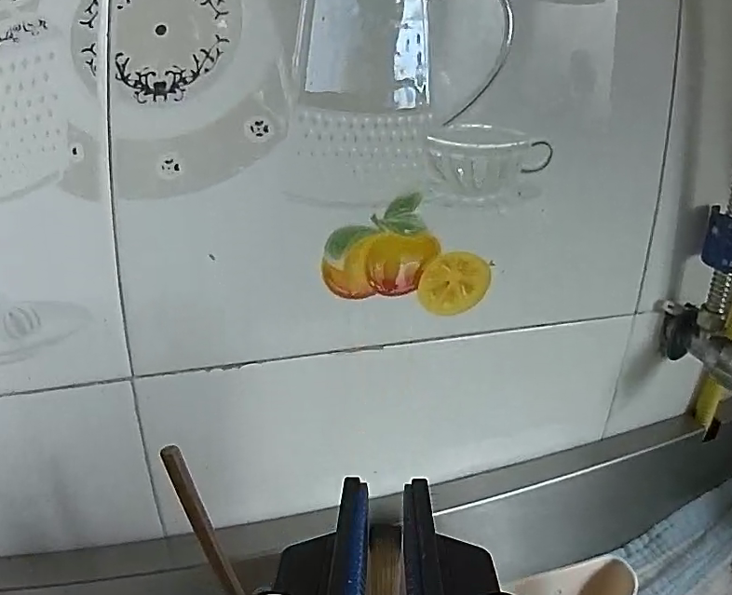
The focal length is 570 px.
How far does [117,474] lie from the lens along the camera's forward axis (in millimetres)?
281

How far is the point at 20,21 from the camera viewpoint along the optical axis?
0.190 meters

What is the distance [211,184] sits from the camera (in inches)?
9.82

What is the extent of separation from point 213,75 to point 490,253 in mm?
175

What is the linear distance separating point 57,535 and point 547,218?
1.124 feet

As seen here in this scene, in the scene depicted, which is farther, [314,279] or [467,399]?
[467,399]

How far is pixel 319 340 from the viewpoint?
298 millimetres

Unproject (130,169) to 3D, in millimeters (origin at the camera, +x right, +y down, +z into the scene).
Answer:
(-103, -57, 233)

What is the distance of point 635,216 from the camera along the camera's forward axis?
0.347 metres

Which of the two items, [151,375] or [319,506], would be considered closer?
[151,375]

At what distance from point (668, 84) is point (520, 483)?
288 millimetres

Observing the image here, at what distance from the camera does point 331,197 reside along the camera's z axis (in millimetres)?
272

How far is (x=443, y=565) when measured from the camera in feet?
0.285

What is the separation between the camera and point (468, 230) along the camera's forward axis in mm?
306

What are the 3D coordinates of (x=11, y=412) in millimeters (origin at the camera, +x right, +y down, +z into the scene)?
(-180, 54, 247)

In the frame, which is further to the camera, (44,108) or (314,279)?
(314,279)

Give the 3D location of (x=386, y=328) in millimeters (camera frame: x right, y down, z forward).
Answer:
(11, 16, 310)

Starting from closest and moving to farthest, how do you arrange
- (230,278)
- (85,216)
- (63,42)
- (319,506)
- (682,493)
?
1. (63,42)
2. (85,216)
3. (230,278)
4. (319,506)
5. (682,493)

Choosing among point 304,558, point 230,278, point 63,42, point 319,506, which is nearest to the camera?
point 304,558

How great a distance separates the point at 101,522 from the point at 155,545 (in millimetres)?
35

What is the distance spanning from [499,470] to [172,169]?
288mm

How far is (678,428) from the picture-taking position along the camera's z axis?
43.2cm

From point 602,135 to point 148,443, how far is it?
1.022 ft
